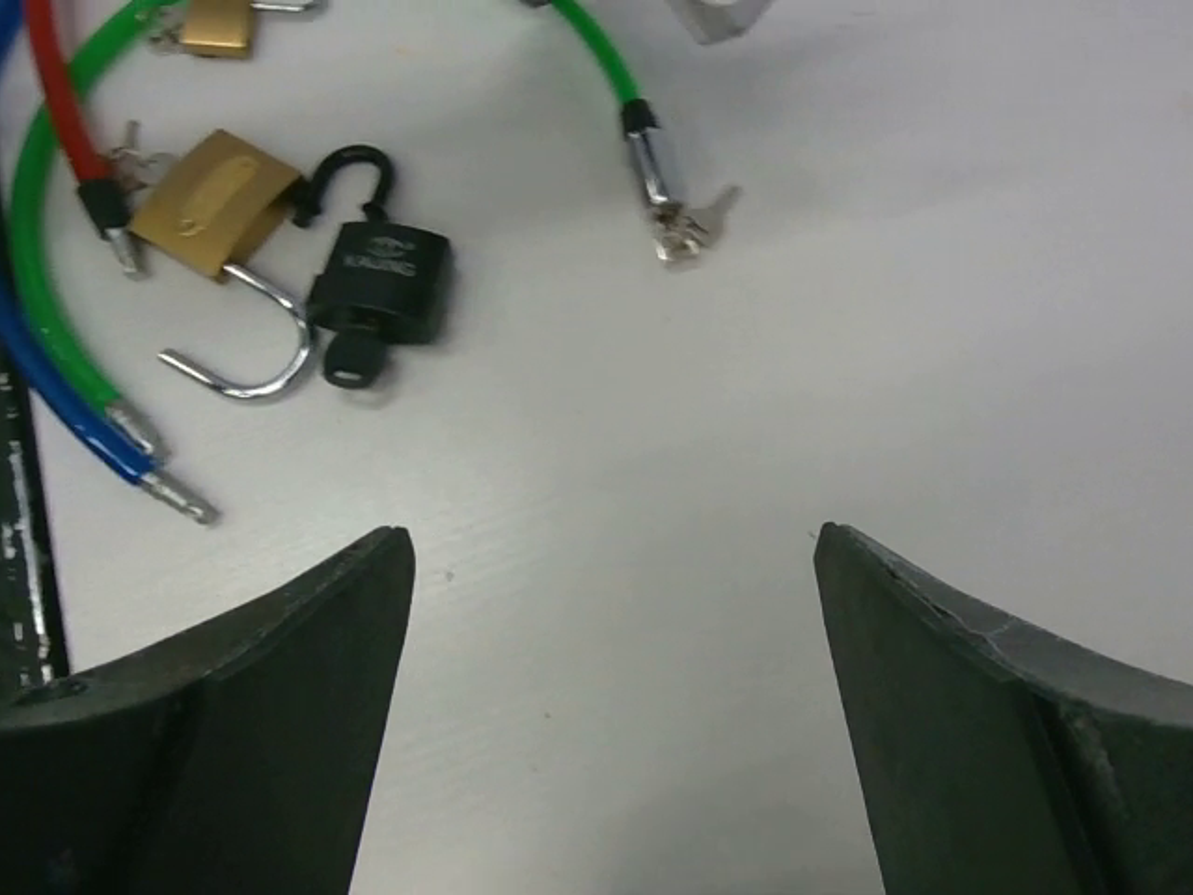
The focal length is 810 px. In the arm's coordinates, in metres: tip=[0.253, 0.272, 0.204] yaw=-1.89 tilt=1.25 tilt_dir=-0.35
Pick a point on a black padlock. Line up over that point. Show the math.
Black padlock: at (381, 280)
Going straight down, the gripper lands at: (576, 660)
Gap right in the image ≈ -0.090 m
Gap up in the image ≈ 0.157 m
Image right, in the arm's axes = (cos(yaw), sin(yaw)) = (cos(-1.89), sin(-1.89)) = (-0.314, -0.949)
Image up, in the arm's axes = (-sin(yaw), cos(yaw)) = (0.949, -0.314)
Move = gap right × image right + gap up × image up = -0.090 × (-0.314, -0.949) + 0.157 × (0.949, -0.314) = (0.177, 0.036) m
New position = tip + move = (0.253, 0.272) + (0.177, 0.036) = (0.430, 0.308) m
Distance to move = √(0.177² + 0.036²) = 0.181 m
Lined up already (within 0.02 m)? 0.181 ≥ 0.02, so no
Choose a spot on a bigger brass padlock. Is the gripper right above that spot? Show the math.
Bigger brass padlock: at (215, 192)
Going straight down, the gripper lands at: (576, 660)
Gap right in the image ≈ -0.173 m
Gap up in the image ≈ 0.205 m
Image right, in the arm's axes = (cos(yaw), sin(yaw)) = (cos(-1.89), sin(-1.89)) = (-0.314, -0.949)
Image up, in the arm's axes = (-sin(yaw), cos(yaw)) = (0.949, -0.314)
Move = gap right × image right + gap up × image up = -0.173 × (-0.314, -0.949) + 0.205 × (0.949, -0.314) = (0.249, 0.100) m
New position = tip + move = (0.253, 0.272) + (0.249, 0.100) = (0.502, 0.372) m
Distance to move = √(0.249² + 0.100²) = 0.268 m
Lined up (within 0.02 m)? 0.268 ≥ 0.02, so no
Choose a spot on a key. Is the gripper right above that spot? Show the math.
Key: at (355, 360)
Going straight down, the gripper lands at: (576, 660)
Gap right in the image ≈ -0.099 m
Gap up in the image ≈ 0.122 m
Image right, in the arm's axes = (cos(yaw), sin(yaw)) = (cos(-1.89), sin(-1.89)) = (-0.314, -0.949)
Image up, in the arm's axes = (-sin(yaw), cos(yaw)) = (0.949, -0.314)
Move = gap right × image right + gap up × image up = -0.099 × (-0.314, -0.949) + 0.122 × (0.949, -0.314) = (0.147, 0.056) m
New position = tip + move = (0.253, 0.272) + (0.147, 0.056) = (0.400, 0.328) m
Distance to move = √(0.147² + 0.056²) = 0.157 m
Lined up (within 0.02 m)? 0.157 ≥ 0.02, so no
